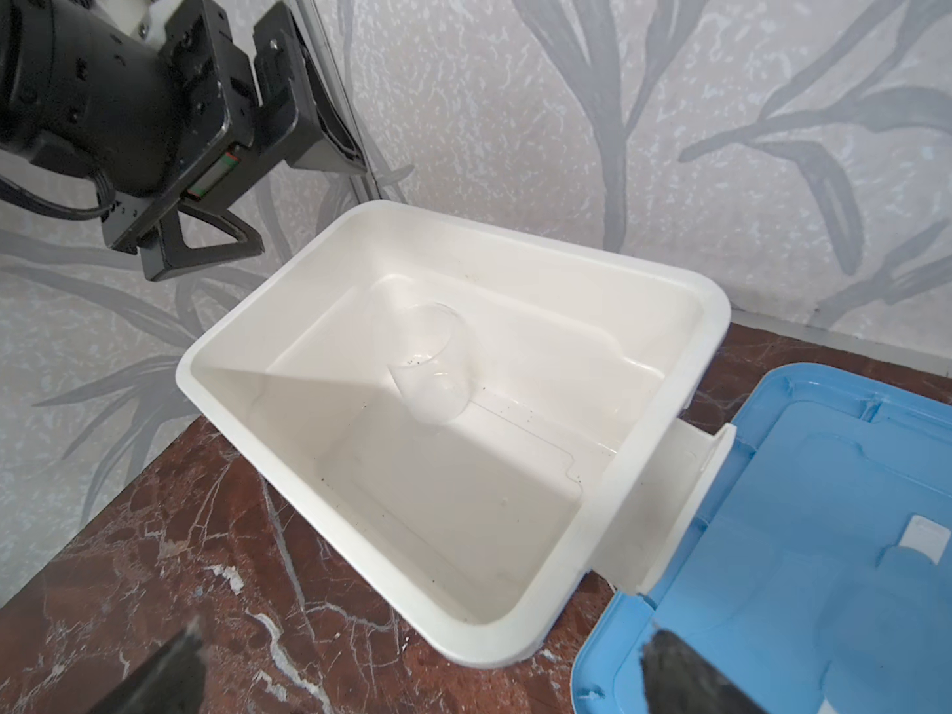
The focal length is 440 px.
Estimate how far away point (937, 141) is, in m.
0.301
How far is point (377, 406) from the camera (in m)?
0.497
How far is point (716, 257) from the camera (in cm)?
44.5
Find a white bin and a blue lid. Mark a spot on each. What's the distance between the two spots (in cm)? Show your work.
White bin: at (471, 511), depth: about 39.2 cm
Blue lid: at (803, 591), depth: about 29.2 cm
Difference in the image plane: about 21.0 cm
Depth difference = 39.2 - 29.2 = 10.0 cm
Straight-line distance = sqrt(difference in the image plane^2 + depth difference^2) = sqrt(21.0^2 + 10.0^2) = 23.3 cm
